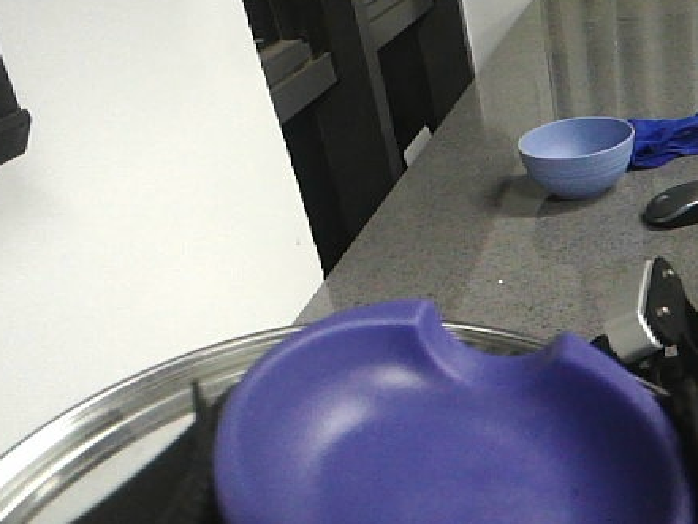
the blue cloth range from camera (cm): 106
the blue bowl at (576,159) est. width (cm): 13
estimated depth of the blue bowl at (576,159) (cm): 93
